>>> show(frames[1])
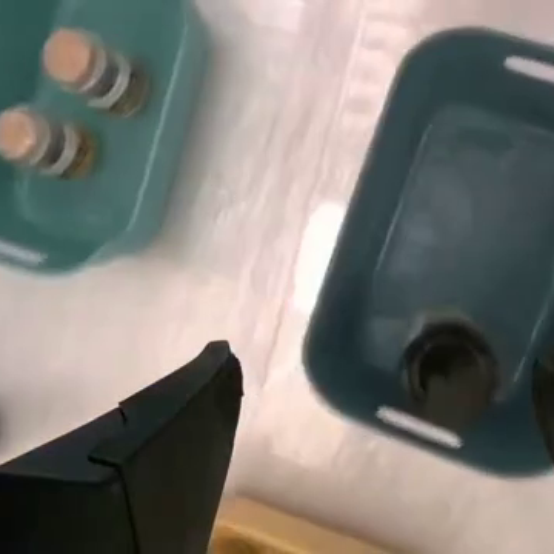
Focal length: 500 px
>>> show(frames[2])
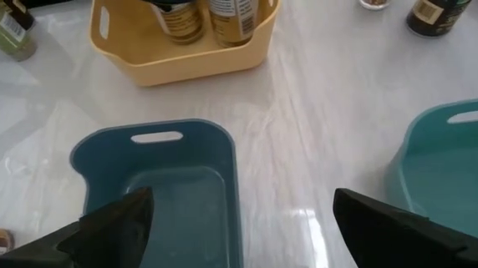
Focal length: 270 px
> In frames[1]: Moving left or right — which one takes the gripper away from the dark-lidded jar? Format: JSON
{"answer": "left"}
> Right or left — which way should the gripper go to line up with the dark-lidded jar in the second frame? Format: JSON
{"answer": "right"}
